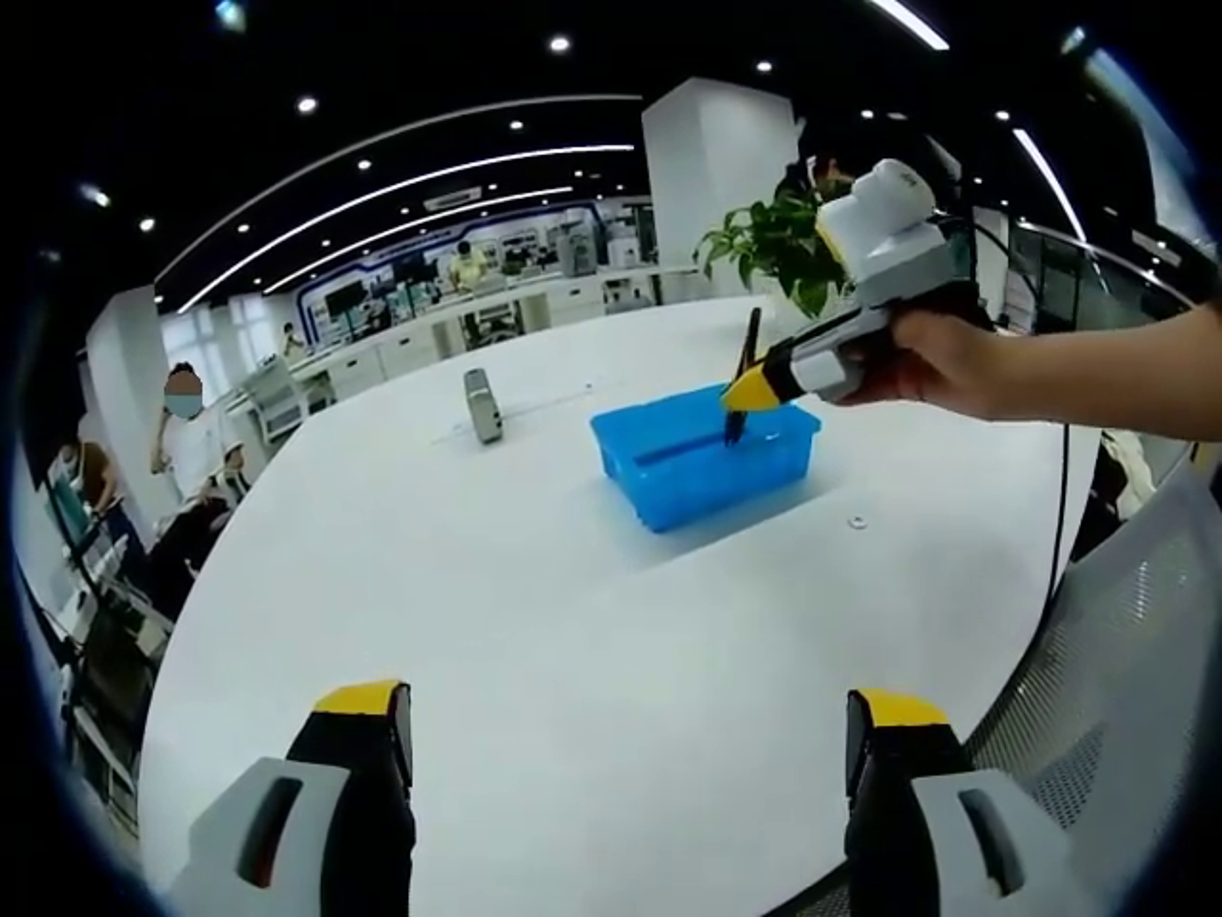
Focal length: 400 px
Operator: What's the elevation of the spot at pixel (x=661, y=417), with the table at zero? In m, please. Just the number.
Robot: 0.038
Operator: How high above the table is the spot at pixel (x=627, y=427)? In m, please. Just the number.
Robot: 0.038
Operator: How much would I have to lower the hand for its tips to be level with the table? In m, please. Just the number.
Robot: 0.085
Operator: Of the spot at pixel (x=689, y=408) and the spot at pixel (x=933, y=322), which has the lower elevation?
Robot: spot at pixel (x=689, y=408)
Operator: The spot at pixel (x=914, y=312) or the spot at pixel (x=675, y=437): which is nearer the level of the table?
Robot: spot at pixel (x=675, y=437)
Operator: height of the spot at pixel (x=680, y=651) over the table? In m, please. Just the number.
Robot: 0.000
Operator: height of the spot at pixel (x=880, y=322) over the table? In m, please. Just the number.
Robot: 0.159
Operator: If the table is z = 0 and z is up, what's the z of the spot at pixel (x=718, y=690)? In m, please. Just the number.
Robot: 0.000
